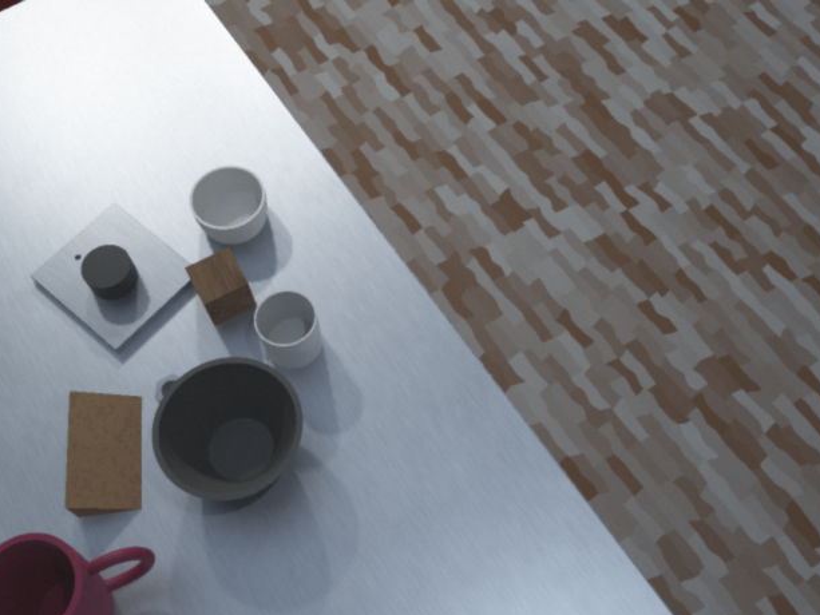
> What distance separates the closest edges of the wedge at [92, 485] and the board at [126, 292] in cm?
~4 centimeters.
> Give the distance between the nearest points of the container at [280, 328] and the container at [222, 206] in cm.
~9 centimeters.
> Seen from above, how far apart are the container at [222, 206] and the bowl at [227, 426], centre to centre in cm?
~23 centimeters.
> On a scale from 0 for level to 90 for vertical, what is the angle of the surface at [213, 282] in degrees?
~0°.
